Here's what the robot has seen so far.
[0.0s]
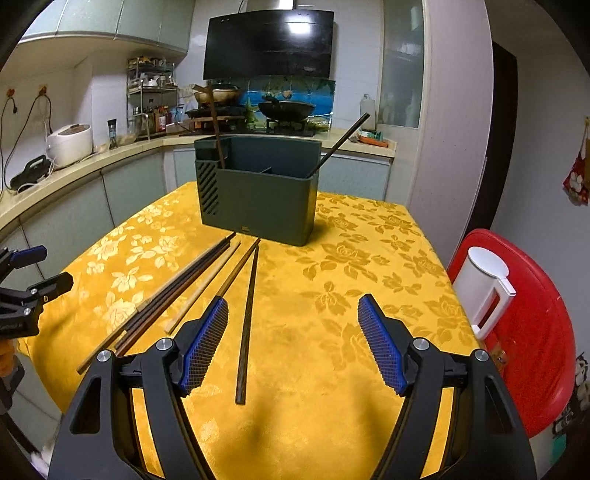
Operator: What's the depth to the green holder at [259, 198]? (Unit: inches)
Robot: 13.8
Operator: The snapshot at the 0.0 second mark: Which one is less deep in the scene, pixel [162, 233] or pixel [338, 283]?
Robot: pixel [338, 283]
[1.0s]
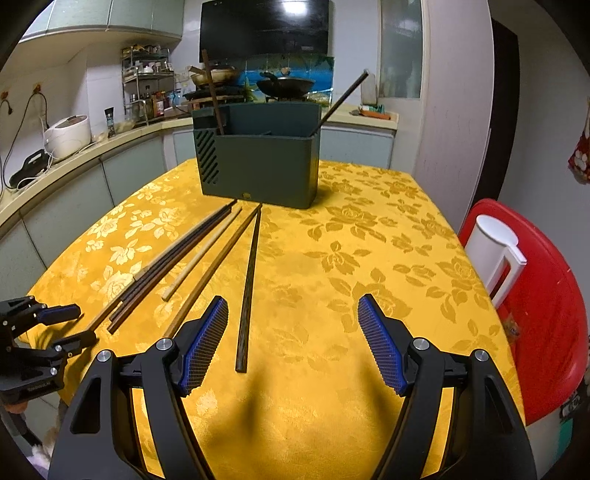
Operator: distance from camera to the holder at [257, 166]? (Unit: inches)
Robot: 13.2
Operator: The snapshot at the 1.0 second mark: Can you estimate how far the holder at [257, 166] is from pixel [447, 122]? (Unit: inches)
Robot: 28.1
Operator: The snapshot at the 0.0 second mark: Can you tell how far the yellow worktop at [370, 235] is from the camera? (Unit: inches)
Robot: 16.5
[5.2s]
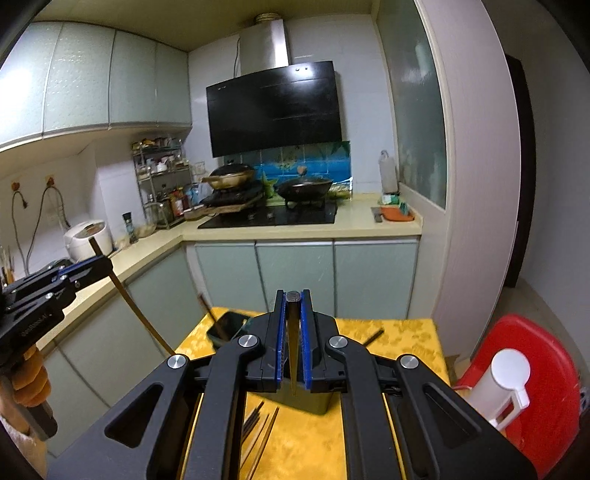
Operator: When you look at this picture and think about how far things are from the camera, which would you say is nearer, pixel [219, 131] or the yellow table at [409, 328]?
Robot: yellow table at [409, 328]
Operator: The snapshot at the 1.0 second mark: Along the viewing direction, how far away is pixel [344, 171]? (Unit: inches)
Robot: 20.7
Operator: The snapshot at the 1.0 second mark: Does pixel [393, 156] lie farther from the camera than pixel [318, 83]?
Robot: no
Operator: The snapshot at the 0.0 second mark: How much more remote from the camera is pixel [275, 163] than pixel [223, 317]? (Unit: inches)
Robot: 9.8
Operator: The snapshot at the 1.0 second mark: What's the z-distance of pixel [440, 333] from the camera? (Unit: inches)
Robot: 6.7
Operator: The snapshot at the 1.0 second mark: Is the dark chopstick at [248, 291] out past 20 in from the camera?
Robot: no
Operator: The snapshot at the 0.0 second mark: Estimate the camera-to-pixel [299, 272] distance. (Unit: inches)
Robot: 12.4
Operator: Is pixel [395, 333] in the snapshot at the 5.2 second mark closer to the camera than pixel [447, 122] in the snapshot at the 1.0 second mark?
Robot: yes
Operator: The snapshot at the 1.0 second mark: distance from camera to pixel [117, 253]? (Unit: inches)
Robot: 10.1
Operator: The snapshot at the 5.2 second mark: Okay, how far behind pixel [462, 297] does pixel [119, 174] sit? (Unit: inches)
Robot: 15.1
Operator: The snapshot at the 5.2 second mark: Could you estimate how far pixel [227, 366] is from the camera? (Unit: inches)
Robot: 2.4
